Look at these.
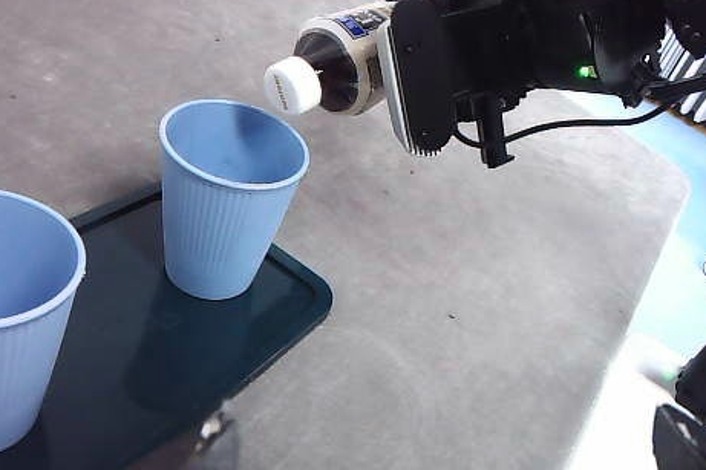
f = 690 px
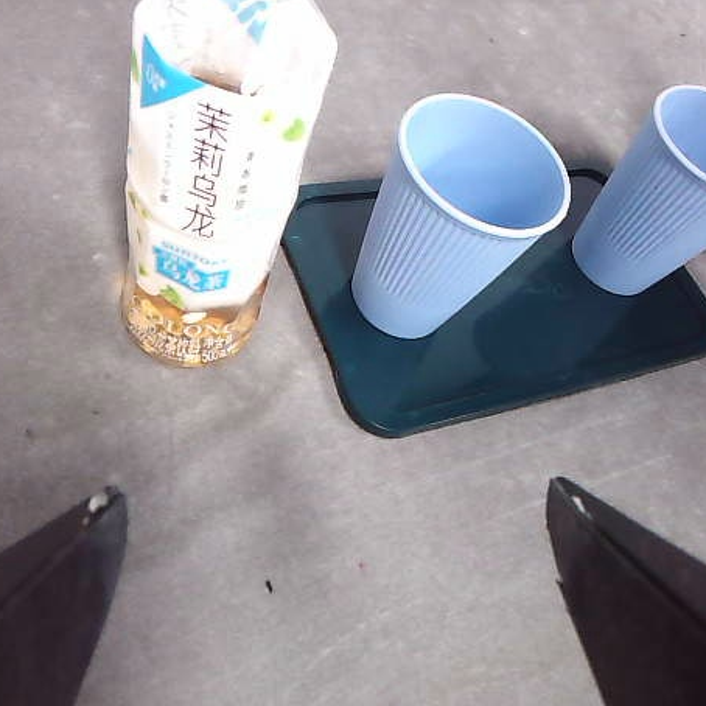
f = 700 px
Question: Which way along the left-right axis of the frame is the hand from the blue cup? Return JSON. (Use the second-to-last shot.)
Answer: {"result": "right"}

